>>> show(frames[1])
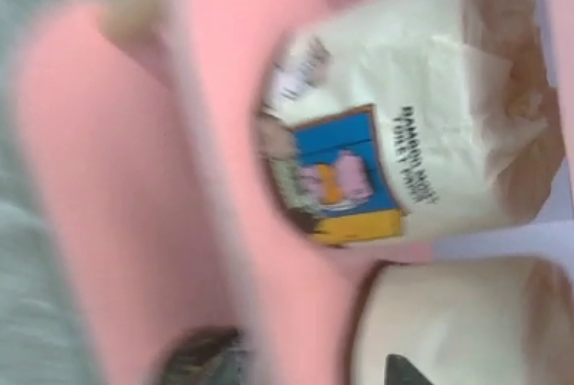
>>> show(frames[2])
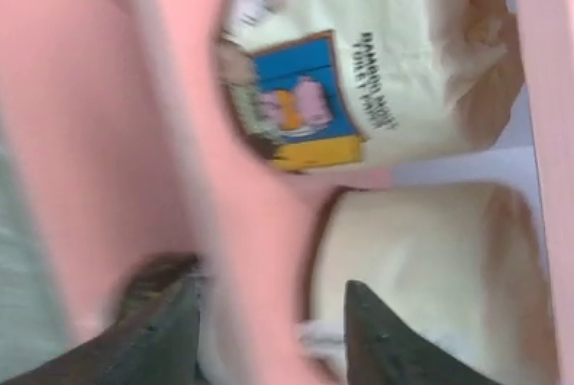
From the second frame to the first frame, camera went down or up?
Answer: Up
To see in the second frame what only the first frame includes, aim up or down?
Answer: Up
